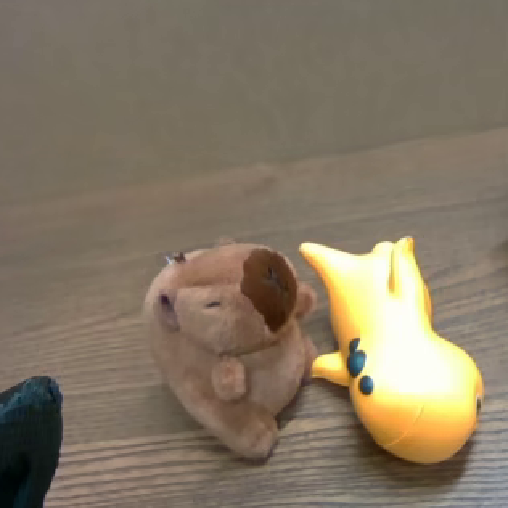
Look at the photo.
To wedge a folded napkin into the gap between the yellow toy near 409,373 and the brown plush animal near 227,304, which side of the brown plush animal near 227,304 should it go against, from the camera's view: right or left?
Right
If the photo were rotated 180 degrees, which side of the yellow toy near 409,373 would the brown plush animal near 227,304 be on, left or right?
Right
